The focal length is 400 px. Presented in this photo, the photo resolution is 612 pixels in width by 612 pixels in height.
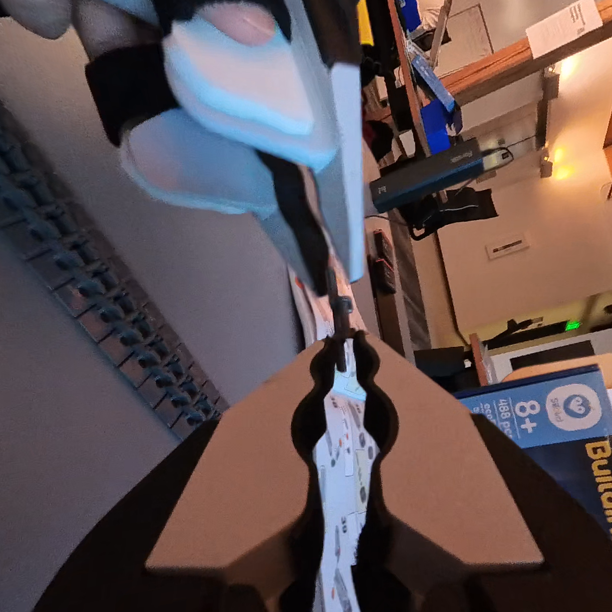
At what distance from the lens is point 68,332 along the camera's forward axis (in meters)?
0.17

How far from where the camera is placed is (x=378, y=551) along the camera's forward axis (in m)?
0.07

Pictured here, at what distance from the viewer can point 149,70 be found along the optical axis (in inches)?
5.86

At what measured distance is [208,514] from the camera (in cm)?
6.9

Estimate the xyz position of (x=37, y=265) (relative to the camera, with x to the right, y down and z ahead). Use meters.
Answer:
(-0.098, -0.012, 0.167)

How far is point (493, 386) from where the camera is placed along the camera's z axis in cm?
37.7

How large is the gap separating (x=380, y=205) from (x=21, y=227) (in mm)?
605

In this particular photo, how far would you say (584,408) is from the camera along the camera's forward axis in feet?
1.07

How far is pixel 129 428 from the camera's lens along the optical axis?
173 millimetres

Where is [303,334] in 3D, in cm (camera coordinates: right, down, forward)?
(-0.1, 2.7, 34.2)

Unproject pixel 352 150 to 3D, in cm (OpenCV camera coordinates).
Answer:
(1.6, -4.9, 14.0)

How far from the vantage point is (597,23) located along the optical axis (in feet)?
9.57

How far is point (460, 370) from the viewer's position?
165.9 cm
